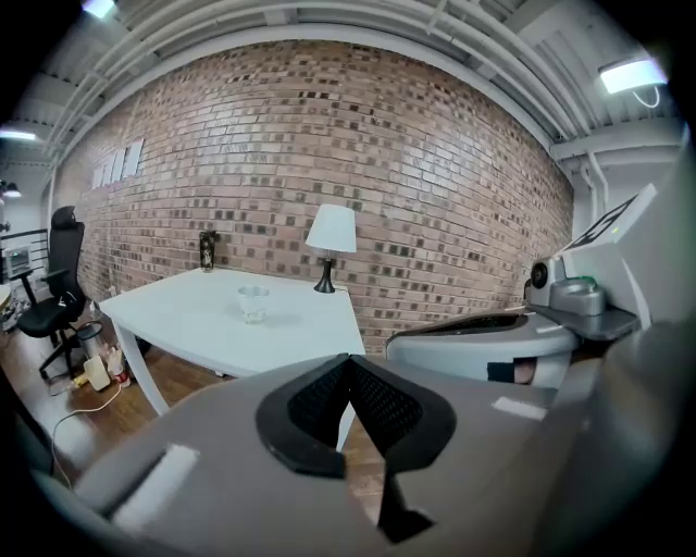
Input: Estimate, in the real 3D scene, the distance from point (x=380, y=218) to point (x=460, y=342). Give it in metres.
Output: 0.816 metres.
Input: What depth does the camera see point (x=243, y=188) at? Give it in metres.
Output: 0.704 metres.
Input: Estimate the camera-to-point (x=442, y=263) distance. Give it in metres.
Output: 0.890 metres.
